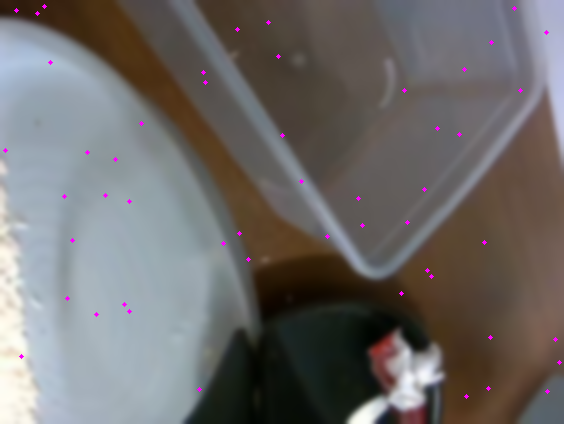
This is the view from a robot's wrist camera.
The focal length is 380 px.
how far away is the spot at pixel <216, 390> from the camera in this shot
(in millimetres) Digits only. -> 63
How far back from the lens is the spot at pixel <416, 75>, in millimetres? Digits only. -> 315
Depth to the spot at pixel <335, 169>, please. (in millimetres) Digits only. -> 302
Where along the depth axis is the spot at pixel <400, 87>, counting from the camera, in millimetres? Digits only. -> 323
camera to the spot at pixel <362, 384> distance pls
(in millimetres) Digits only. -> 359
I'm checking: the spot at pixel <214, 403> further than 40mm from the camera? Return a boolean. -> true
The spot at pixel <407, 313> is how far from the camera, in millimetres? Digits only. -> 375
